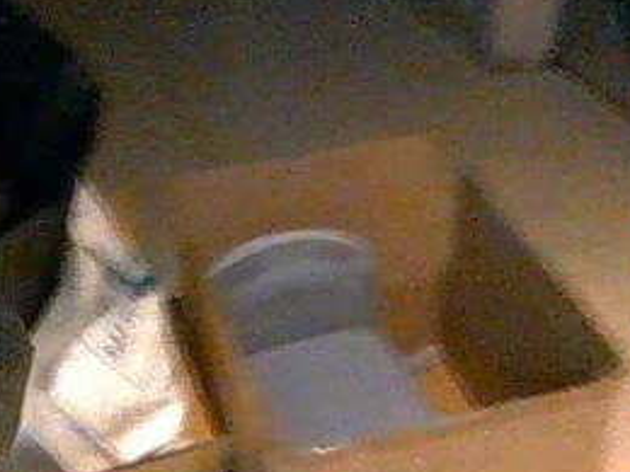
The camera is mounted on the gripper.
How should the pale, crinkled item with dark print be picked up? Pinch it gently by an edge, since it looks soft and may crumple.
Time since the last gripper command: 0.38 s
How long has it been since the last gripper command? 0.38 s
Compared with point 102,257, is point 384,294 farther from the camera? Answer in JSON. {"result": true}
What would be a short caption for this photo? Blurry view into an open box
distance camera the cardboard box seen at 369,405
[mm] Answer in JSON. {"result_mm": 901}
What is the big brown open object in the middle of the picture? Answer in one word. Box
